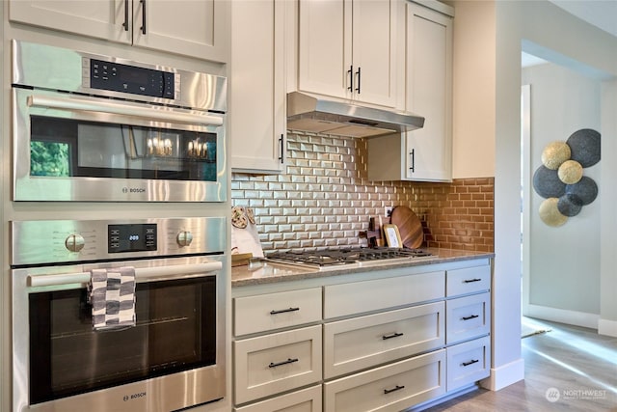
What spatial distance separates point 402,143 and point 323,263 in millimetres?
1157

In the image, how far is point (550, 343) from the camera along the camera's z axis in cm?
424

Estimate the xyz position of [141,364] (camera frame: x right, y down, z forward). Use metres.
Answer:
(-0.59, 0.56, 1.72)

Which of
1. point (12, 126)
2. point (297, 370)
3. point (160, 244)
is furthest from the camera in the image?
point (297, 370)

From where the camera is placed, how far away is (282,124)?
2.55 metres

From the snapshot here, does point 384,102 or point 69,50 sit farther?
point 384,102

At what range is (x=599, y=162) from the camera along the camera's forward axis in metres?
4.68

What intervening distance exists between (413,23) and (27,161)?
8.18ft

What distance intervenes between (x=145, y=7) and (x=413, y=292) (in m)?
1.91

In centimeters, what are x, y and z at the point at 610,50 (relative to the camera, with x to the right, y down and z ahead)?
(270, -139, 438)

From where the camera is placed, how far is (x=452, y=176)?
3.45 meters

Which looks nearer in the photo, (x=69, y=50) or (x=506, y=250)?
(x=69, y=50)

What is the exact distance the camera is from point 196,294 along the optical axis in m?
1.84

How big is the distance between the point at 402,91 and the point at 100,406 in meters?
2.42

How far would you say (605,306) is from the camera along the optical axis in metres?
4.57

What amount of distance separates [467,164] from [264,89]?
1607mm

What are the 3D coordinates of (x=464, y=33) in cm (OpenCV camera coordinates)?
(107, -119, 338)

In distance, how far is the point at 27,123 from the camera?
1499 mm

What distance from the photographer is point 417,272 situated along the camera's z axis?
2.73 m

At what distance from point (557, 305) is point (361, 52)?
3.62 meters

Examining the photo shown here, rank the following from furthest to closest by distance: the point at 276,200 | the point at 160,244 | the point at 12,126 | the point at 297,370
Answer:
the point at 276,200 > the point at 297,370 > the point at 160,244 > the point at 12,126

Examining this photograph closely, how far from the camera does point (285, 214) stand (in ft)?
9.66

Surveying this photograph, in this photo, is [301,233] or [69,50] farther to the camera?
[301,233]
